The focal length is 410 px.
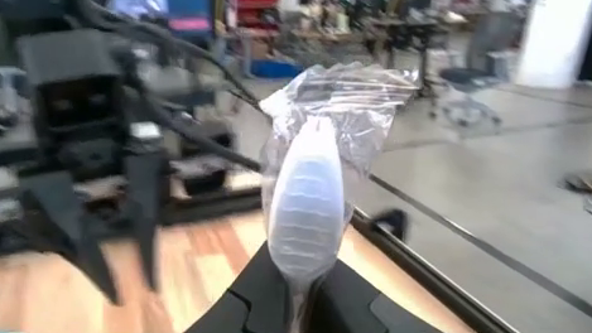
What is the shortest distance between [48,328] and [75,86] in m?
0.368

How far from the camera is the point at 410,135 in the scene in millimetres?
4116

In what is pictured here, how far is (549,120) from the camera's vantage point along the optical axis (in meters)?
4.516

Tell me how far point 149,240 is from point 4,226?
3.63 inches

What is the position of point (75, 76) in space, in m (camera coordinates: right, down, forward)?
(-0.119, -0.049, 0.212)

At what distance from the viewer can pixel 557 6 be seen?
529.4 cm

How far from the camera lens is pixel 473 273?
207.4 centimetres

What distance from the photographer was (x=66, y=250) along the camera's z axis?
0.216m

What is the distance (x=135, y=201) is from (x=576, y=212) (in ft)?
10.088

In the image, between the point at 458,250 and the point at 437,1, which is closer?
the point at 458,250

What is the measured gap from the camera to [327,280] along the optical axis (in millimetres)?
81

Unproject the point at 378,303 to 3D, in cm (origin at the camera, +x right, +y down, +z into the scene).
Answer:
(1.4, 2.3, 7.1)

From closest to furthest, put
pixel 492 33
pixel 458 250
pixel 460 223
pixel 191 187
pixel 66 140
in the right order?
pixel 66 140 → pixel 191 187 → pixel 458 250 → pixel 460 223 → pixel 492 33

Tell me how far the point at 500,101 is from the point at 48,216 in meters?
5.732

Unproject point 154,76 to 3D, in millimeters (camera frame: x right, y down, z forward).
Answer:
(-450, -286, 1274)

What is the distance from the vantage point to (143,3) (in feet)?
3.364

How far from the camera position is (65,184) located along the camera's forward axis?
0.218m

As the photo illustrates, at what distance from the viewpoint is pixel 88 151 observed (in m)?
0.239

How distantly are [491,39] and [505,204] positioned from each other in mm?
2221

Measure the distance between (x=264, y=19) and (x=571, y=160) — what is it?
3.702m

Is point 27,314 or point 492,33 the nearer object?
point 27,314

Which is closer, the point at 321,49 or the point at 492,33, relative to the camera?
the point at 492,33

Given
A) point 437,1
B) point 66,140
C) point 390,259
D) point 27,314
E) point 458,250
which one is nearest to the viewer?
point 66,140
